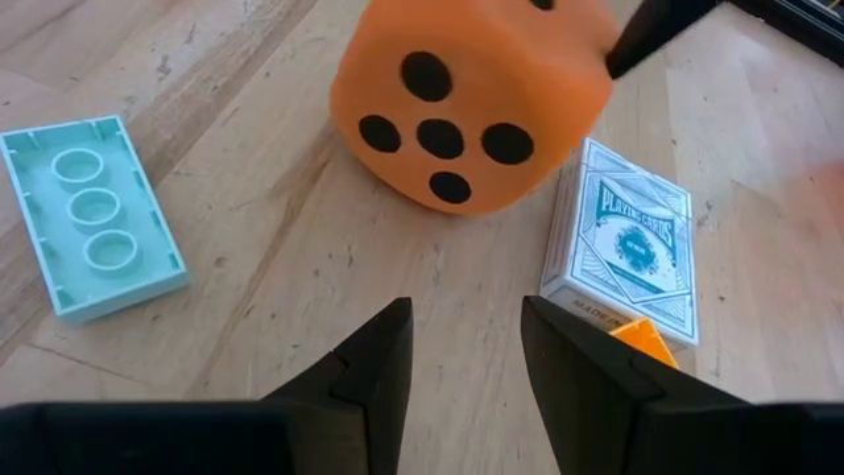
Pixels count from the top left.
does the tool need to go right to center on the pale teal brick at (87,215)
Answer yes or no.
no
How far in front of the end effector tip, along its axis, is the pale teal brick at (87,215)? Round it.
1 inch
